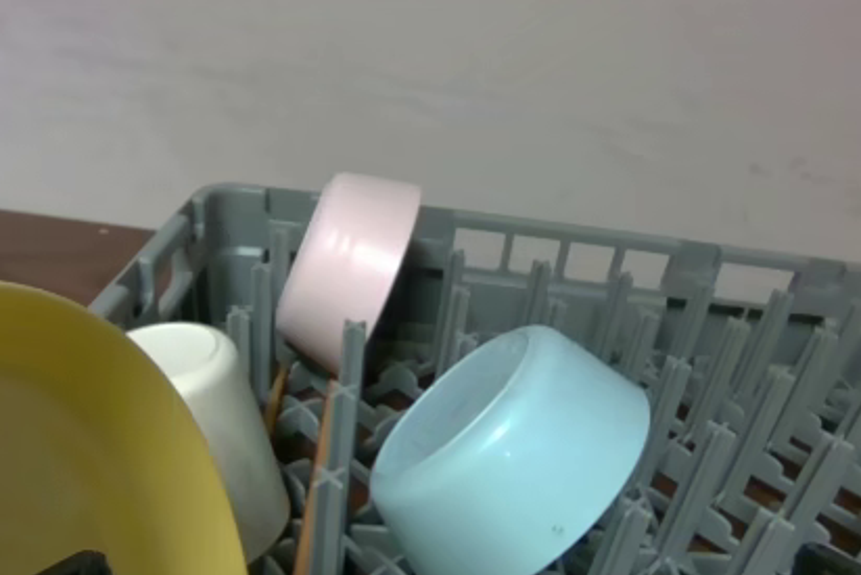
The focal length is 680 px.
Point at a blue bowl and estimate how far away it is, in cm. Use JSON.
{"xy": [504, 458], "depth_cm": 22.6}
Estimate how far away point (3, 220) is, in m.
0.577
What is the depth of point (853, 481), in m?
0.400
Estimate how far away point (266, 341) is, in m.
0.374
